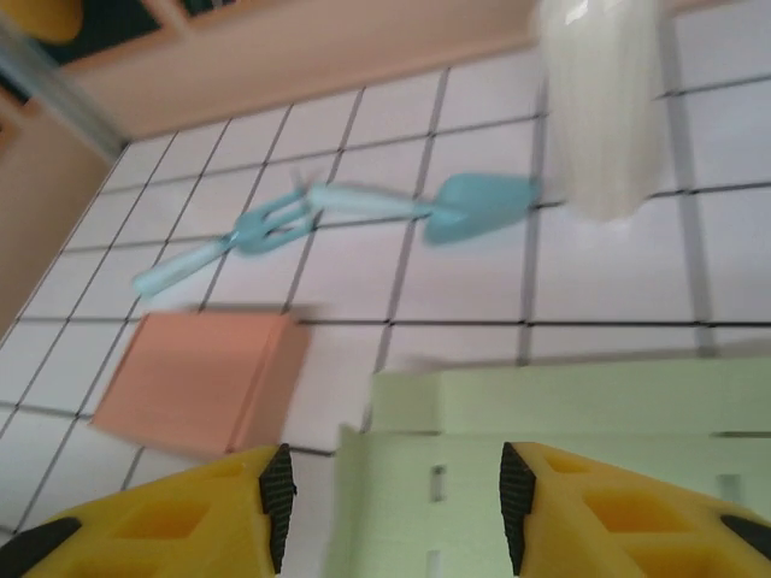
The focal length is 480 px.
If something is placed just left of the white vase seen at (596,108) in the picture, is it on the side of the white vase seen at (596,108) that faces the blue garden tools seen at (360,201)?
yes
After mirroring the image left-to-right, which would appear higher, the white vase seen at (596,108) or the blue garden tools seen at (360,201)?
the white vase
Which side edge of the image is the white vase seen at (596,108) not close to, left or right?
left
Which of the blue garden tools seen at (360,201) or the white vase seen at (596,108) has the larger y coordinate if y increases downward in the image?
the blue garden tools
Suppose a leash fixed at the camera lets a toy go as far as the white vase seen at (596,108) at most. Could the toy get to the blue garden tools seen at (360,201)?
no
